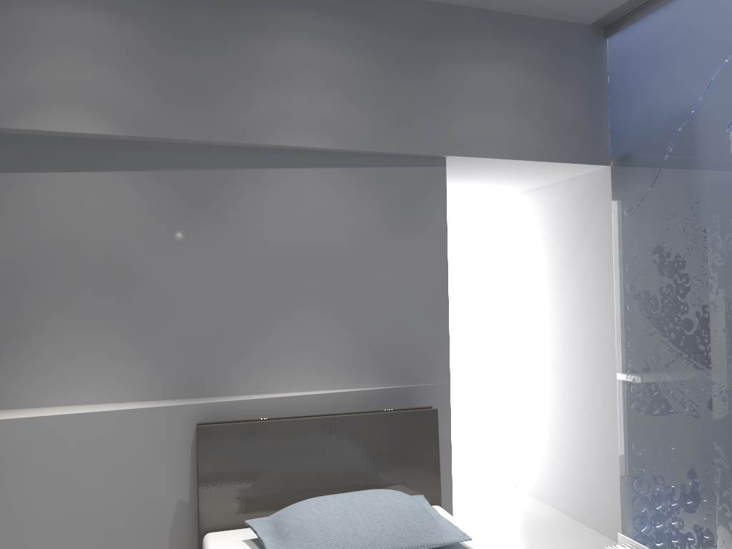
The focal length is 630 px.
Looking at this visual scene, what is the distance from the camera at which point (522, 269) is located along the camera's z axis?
424 cm

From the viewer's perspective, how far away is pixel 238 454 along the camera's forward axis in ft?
8.34

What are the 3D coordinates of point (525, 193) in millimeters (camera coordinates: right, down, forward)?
(1059, -538, 4202)

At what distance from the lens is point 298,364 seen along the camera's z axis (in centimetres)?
285

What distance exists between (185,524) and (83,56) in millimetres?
1928

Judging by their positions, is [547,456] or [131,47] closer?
[131,47]

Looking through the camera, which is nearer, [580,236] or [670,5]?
[670,5]

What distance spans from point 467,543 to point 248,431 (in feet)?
3.11

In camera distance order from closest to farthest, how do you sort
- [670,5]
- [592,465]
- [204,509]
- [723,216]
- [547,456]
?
[204,509]
[723,216]
[670,5]
[592,465]
[547,456]

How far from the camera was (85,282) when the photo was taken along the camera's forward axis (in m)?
2.61

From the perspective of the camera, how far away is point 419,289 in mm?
3037

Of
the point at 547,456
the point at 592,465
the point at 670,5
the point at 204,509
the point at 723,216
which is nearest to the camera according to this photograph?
the point at 204,509

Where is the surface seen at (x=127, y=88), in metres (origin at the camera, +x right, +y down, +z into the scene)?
(-0.98, -0.77, 2.61)

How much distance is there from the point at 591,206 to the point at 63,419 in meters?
2.82

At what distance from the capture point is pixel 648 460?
3.10 m

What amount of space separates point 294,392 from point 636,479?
1.78 m

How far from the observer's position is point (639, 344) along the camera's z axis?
124 inches

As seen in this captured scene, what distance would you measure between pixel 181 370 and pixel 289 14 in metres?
1.64

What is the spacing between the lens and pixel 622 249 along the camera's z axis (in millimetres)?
3273

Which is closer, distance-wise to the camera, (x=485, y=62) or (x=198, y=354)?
(x=198, y=354)

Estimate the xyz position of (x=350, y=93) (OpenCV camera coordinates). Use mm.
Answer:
(-71, -835, 2921)

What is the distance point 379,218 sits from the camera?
299 cm

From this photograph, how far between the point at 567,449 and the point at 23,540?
2.85 m
